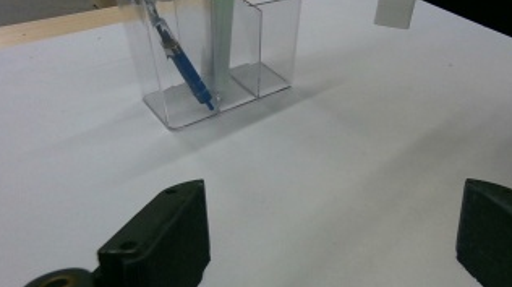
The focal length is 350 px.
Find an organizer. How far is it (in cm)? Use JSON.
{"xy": [234, 25], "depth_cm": 25.5}
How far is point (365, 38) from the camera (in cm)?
44.4
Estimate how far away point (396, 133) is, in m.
0.31
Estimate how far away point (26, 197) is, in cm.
22.2
